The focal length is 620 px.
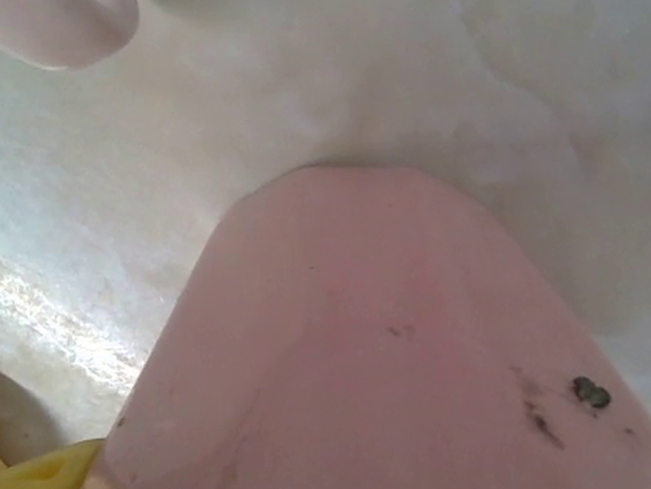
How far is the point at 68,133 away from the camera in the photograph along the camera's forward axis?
0.13m

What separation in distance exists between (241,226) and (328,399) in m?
0.06

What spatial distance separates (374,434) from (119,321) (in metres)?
0.10

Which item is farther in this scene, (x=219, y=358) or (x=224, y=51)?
(x=224, y=51)

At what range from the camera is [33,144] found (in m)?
0.14

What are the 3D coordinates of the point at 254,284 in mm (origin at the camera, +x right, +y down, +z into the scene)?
(-10, 6, 92)

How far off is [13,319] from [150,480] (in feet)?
0.32

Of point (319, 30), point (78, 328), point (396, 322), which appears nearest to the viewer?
point (396, 322)

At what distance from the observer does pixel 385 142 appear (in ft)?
0.44

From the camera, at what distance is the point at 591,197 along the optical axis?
0.14 metres

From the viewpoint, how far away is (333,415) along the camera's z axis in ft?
0.21

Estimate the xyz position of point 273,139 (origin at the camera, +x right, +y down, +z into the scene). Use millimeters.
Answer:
(-11, -22, 134)

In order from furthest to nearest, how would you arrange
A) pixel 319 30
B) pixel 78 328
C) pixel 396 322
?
1. pixel 78 328
2. pixel 319 30
3. pixel 396 322

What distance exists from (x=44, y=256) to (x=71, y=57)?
0.06 meters

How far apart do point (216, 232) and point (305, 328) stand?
0.06 meters

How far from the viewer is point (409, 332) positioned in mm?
77

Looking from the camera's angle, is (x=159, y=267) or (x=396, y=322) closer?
(x=396, y=322)

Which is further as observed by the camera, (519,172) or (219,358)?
(519,172)

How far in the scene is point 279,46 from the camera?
12.9 cm

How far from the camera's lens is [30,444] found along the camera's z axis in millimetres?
156

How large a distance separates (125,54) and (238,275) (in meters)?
0.06

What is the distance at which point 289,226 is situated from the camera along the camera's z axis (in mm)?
108

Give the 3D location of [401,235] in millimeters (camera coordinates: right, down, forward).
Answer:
(12, -1, 101)
